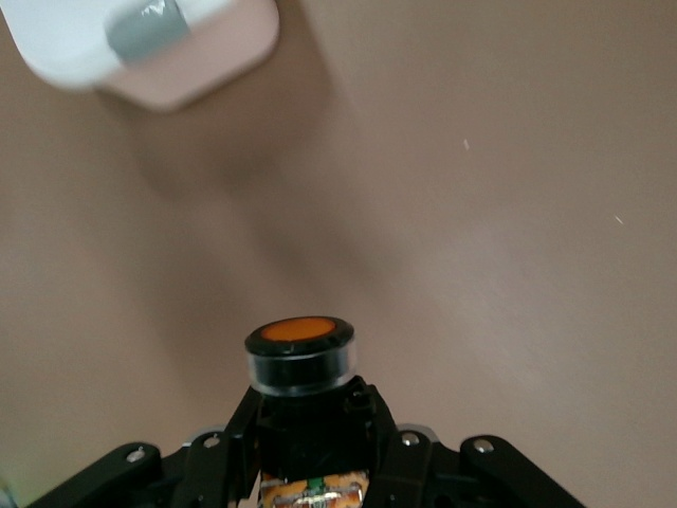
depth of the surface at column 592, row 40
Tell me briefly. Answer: The surface at column 592, row 40 appears at a camera distance of 41.1 cm.
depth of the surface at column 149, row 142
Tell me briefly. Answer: The surface at column 149, row 142 appears at a camera distance of 49.9 cm.
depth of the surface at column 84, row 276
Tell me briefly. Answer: The surface at column 84, row 276 appears at a camera distance of 51.1 cm.
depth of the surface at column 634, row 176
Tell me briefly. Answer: The surface at column 634, row 176 appears at a camera distance of 40.1 cm.
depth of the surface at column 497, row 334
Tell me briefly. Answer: The surface at column 497, row 334 appears at a camera distance of 42.1 cm.
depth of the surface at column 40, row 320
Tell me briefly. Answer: The surface at column 40, row 320 appears at a camera distance of 52.1 cm.
